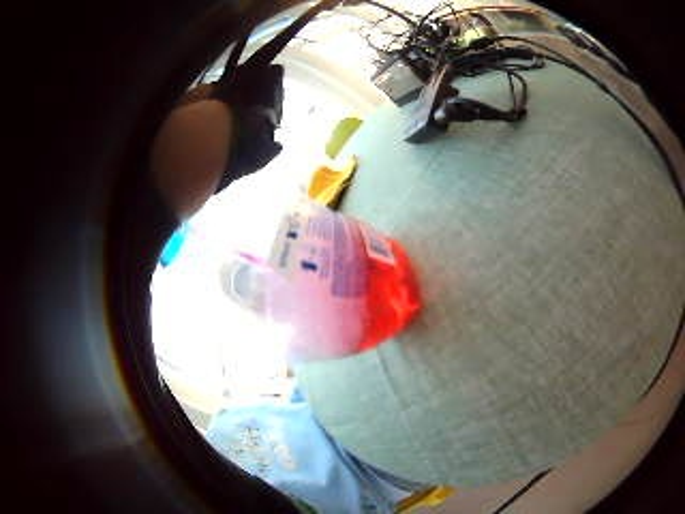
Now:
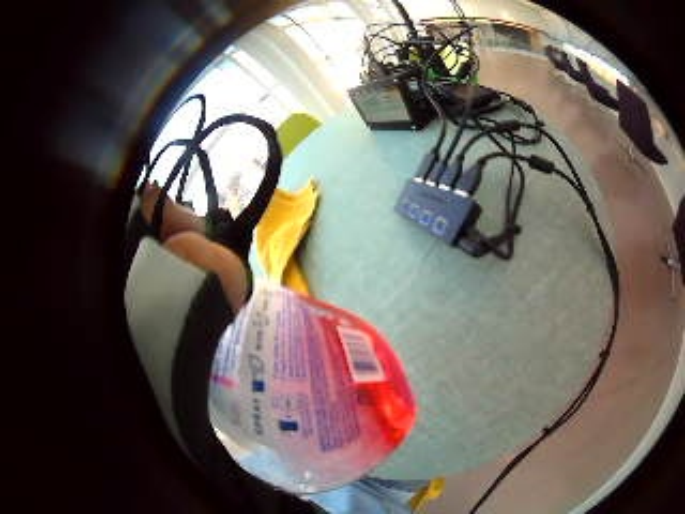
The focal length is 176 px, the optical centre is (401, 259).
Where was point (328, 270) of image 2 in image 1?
[356, 212]
